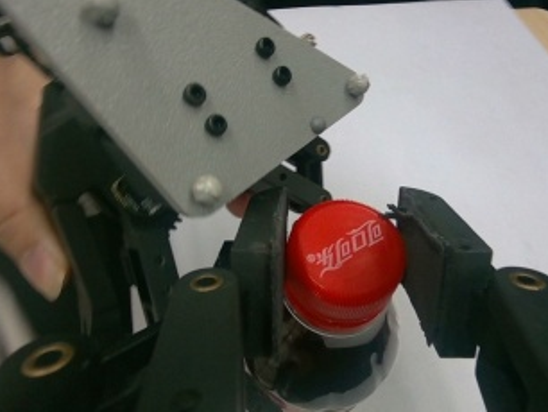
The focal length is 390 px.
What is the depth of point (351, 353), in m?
0.126
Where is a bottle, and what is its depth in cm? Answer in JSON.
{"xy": [328, 366], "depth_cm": 12.7}
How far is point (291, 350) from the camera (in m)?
0.128
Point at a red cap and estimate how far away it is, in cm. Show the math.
Location: (346, 249)
Opposite edges: (344, 201), (344, 332)
Size in pixels = 332 - 201 = 131 px
True size ≈ 3.8 cm
Depth = focal length * true size / size in pixels = 390 * 3.8 / 131 = 11.3 cm
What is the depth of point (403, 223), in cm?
11.8
